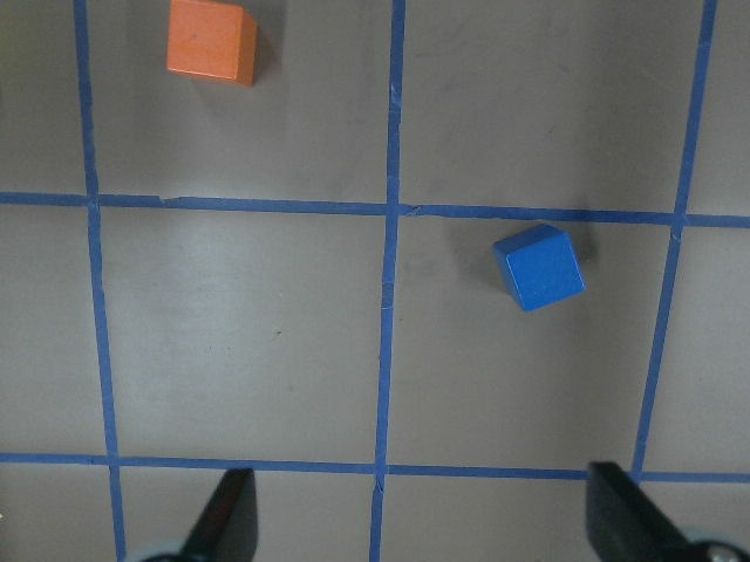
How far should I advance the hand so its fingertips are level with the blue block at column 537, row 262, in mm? 254 millimetres
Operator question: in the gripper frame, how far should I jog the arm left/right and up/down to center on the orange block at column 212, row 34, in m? 0.125 metres to the left, 0.201 metres up
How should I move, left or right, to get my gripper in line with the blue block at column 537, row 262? Right
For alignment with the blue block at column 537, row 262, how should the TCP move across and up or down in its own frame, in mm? 107 millimetres to the right, 44 millimetres up
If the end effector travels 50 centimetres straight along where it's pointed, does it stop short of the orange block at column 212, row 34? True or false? False
